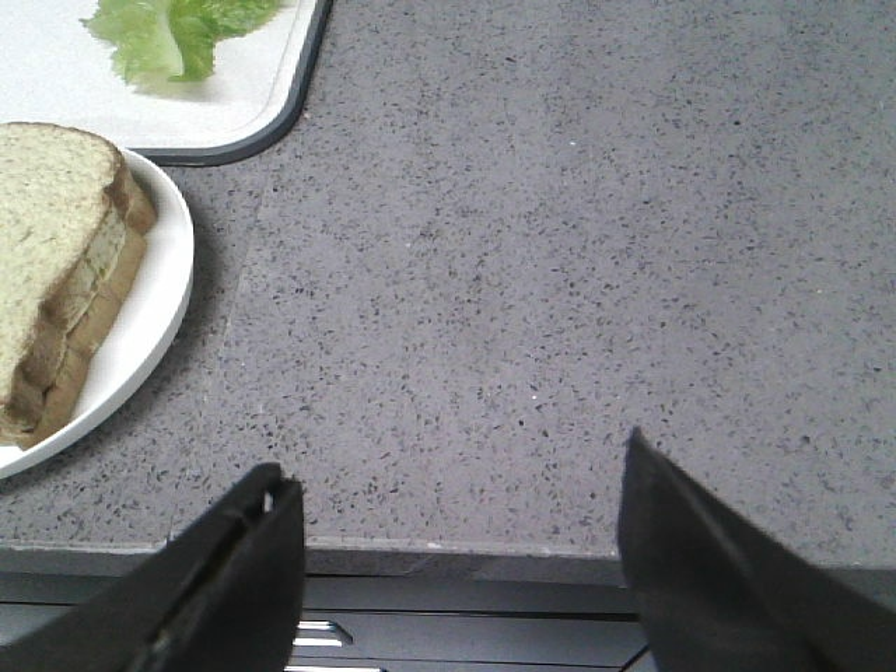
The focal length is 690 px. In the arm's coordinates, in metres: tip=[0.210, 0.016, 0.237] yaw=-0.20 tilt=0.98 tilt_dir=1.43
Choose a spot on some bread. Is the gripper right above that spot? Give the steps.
Bread: pixel (76, 213)
Going straight down, the gripper lands at: (498, 658)
Gap right in the picture ~ -0.165 m
Gap up in the picture ~ 0.165 m
Picture right, in the arm's axes = (cos(yaw), sin(yaw)) = (cos(-0.20), sin(-0.20)) = (0.980, -0.199)
Picture up, in the arm's axes = (-sin(yaw), cos(yaw)) = (0.199, 0.980)
Move = gap right * picture right + gap up * picture up = -0.165 * (0.980, -0.199) + 0.165 * (0.199, 0.980) = (-0.129, 0.195) m
New position = tip + move = (0.210, 0.016) + (-0.129, 0.195) = (0.081, 0.211) m
Distance to move = sqrt((-0.129)**2 + 0.195**2) = 0.234 m
Lined up (within 0.02 m)? 0.234 >= 0.02, so no
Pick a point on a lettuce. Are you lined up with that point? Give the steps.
Lettuce: pixel (163, 38)
Going straight down, the gripper lands at: (498, 658)
Gap right in the picture ~ -0.163 m
Gap up in the picture ~ 0.300 m
Picture right, in the arm's axes = (cos(yaw), sin(yaw)) = (cos(-0.20), sin(-0.20)) = (0.980, -0.199)
Picture up, in the arm's axes = (-sin(yaw), cos(yaw)) = (0.199, 0.980)
Move = gap right * picture right + gap up * picture up = -0.163 * (0.980, -0.199) + 0.300 * (0.199, 0.980) = (-0.100, 0.326) m
New position = tip + move = (0.210, 0.016) + (-0.100, 0.326) = (0.110, 0.342) m
Distance to move = sqrt((-0.100)**2 + 0.326**2) = 0.341 m
Lined up (within 0.02 m)? 0.341 >= 0.02, so no
